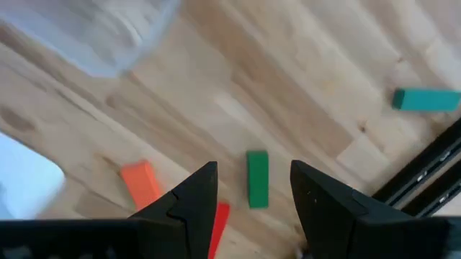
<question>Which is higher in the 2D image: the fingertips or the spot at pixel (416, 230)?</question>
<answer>the fingertips</answer>
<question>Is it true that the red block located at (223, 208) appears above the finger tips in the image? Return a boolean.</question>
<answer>false</answer>
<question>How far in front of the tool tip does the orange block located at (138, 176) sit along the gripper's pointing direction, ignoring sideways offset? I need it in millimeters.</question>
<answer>about 134 mm</answer>
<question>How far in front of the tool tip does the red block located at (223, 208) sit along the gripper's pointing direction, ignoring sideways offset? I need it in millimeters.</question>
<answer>about 153 mm</answer>
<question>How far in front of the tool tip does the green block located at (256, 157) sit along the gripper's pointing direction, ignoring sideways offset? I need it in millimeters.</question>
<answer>about 156 mm</answer>
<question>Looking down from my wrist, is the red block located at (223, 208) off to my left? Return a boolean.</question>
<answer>true</answer>
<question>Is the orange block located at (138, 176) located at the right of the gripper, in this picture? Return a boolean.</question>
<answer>false</answer>
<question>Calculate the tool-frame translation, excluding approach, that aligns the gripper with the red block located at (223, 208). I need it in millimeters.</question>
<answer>left 25 mm and down 147 mm</answer>
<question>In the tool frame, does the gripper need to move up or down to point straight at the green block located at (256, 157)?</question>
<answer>down</answer>
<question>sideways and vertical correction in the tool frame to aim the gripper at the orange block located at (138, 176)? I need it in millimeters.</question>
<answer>left 120 mm and down 87 mm</answer>
